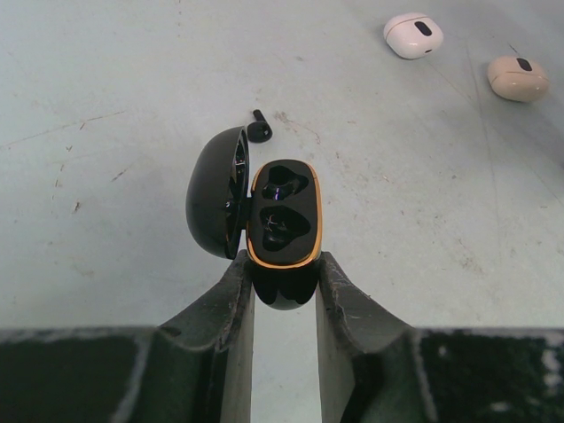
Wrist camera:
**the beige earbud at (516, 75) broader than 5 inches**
No.

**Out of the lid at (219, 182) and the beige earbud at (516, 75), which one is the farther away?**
beige earbud

